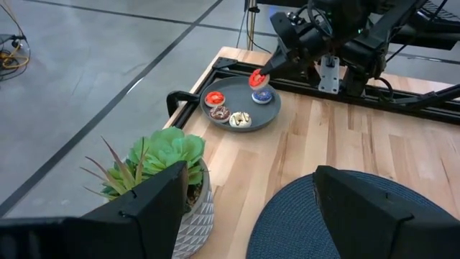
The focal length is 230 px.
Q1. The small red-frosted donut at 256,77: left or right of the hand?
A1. right

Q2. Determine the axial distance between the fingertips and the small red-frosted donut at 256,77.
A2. 41.6 centimetres

